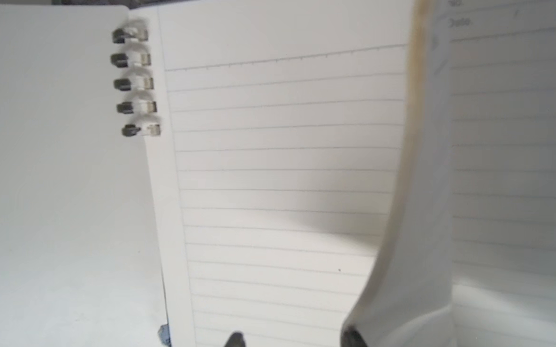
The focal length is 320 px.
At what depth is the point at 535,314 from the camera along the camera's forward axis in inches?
4.39

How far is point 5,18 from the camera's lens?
0.553ft

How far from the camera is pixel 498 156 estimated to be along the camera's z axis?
10.7 centimetres

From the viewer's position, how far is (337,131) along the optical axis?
4.93 inches

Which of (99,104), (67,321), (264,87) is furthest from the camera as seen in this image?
(67,321)

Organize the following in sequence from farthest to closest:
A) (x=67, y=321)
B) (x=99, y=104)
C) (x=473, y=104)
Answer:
(x=67, y=321) → (x=99, y=104) → (x=473, y=104)

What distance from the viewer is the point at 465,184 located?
11.2 cm

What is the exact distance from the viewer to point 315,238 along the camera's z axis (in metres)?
0.14

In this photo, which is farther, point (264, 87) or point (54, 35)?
point (54, 35)

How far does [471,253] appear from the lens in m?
0.12

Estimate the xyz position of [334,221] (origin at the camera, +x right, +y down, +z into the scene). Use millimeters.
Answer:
(24, 18, 132)

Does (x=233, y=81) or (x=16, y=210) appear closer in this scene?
(x=233, y=81)

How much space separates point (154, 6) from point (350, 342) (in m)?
0.14

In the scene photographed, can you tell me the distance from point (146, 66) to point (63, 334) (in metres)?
0.15

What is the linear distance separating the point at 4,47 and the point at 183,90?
10.3 cm

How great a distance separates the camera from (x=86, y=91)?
0.16m

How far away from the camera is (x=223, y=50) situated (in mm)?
136

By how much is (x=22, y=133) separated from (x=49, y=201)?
0.116 ft

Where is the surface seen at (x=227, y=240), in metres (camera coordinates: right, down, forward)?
(-0.023, 0.029, 0.151)

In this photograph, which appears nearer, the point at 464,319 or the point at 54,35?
the point at 464,319

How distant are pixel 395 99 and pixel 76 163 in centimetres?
15.5

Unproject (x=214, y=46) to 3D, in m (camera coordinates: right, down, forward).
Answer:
(-0.026, -0.050, 0.137)

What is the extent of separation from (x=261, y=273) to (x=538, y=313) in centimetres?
11.0
